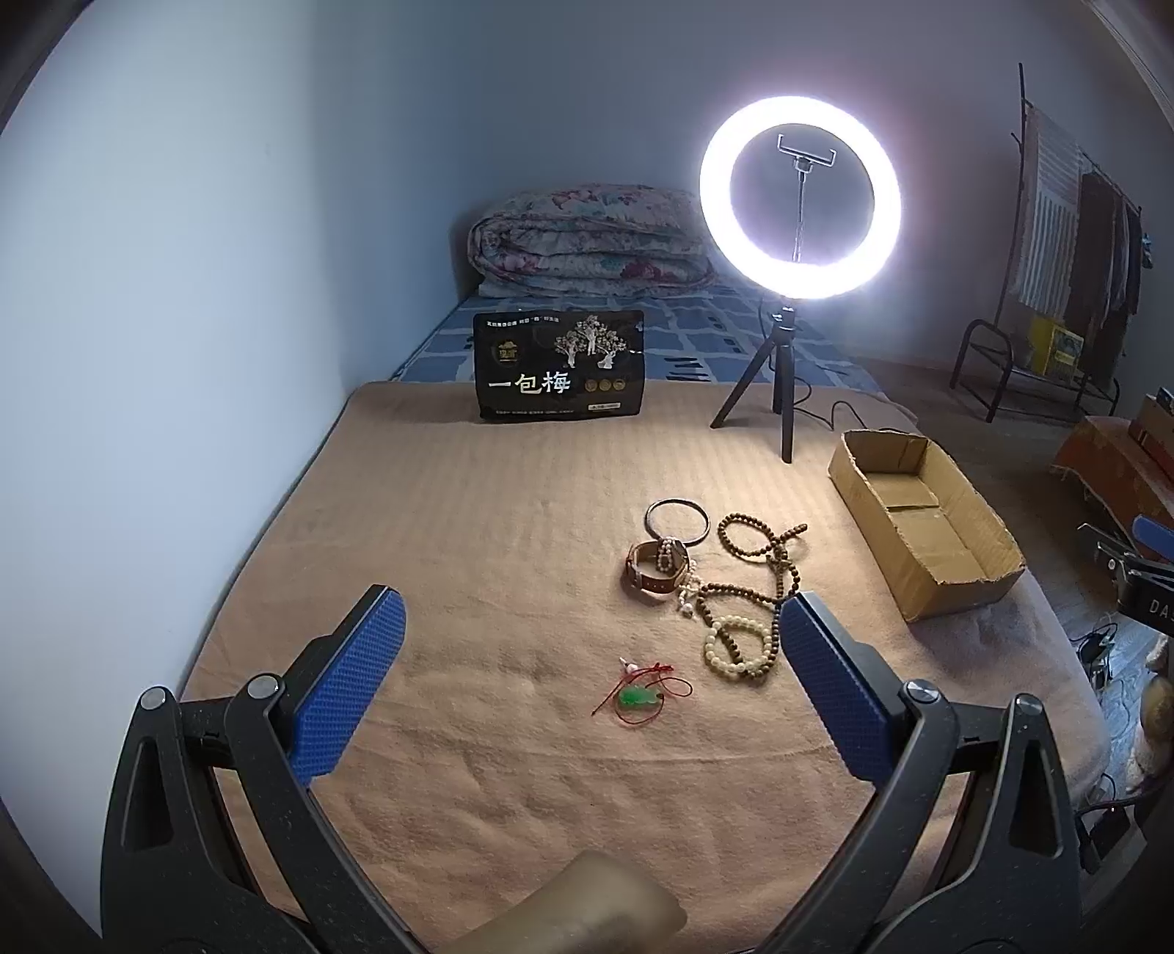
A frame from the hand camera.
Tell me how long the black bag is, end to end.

around 234 mm

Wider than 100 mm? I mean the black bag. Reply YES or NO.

YES

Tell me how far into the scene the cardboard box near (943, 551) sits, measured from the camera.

around 404 mm

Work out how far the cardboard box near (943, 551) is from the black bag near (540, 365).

around 575 mm

